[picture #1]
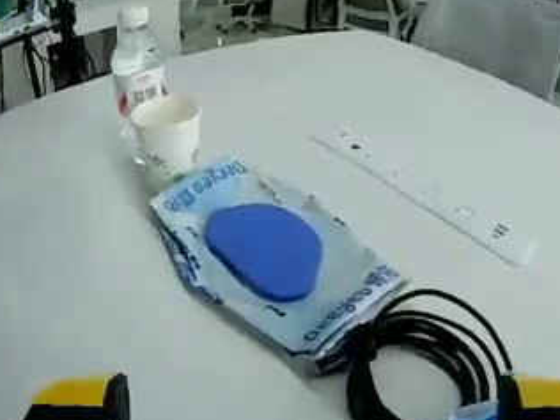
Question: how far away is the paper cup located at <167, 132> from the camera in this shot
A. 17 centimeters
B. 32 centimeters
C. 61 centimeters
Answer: B

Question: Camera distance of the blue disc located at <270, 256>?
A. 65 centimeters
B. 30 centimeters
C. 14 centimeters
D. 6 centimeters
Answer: B

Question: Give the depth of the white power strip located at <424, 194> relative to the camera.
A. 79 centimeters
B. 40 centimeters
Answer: B

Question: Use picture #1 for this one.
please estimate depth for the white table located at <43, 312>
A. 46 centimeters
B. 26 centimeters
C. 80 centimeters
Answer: B

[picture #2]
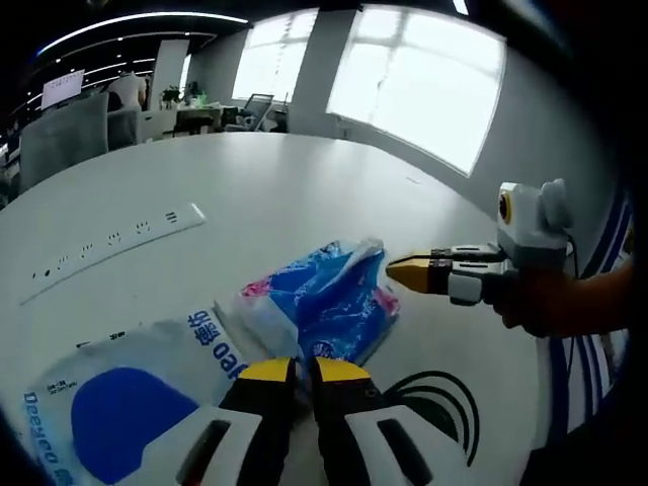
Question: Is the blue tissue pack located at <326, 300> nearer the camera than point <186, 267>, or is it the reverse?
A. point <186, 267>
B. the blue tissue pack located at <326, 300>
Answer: B

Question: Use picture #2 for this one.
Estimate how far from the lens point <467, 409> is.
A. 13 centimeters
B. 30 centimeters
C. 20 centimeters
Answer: A

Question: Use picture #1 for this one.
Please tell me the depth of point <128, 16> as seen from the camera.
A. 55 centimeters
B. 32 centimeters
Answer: B

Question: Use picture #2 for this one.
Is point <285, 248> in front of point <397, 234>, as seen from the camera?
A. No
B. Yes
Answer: B

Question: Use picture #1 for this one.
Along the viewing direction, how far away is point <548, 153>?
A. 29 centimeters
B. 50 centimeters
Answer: B

